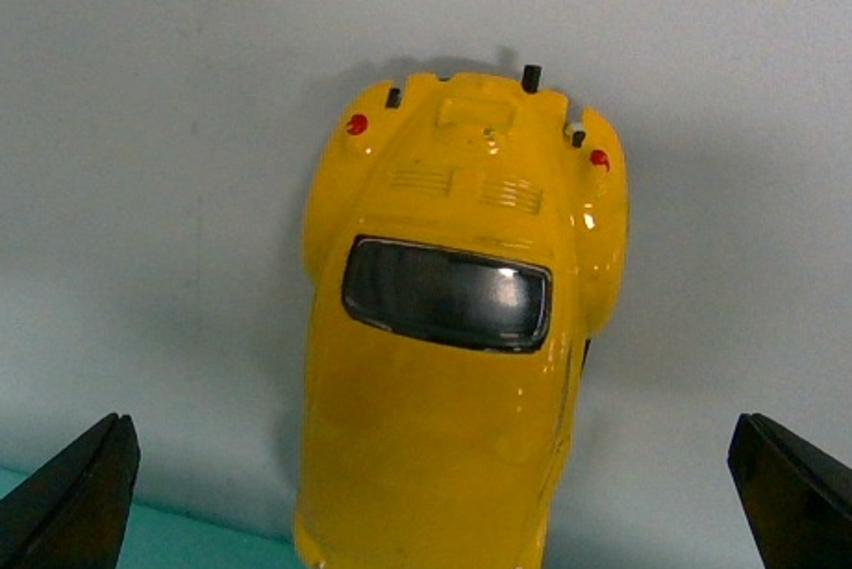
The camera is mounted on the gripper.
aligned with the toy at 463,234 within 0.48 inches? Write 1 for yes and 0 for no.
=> 0
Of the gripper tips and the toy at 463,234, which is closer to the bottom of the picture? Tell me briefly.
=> The gripper tips are nearer the bottom of the picture than the toy at 463,234.
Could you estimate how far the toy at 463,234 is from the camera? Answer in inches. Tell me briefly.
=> Close to 3.6 inches.
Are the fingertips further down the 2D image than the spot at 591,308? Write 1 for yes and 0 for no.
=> 1.
